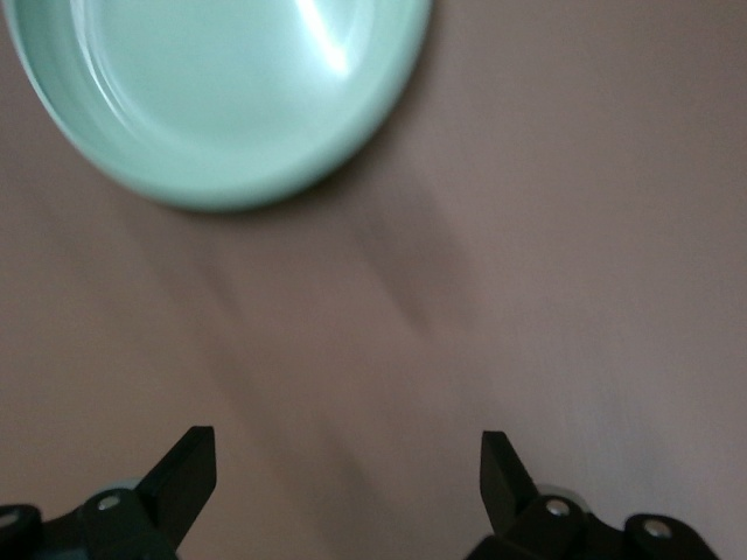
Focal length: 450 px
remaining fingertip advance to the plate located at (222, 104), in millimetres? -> 67
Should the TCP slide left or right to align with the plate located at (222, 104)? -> left
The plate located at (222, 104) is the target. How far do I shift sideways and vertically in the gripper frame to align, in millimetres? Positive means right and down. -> (-65, -145)
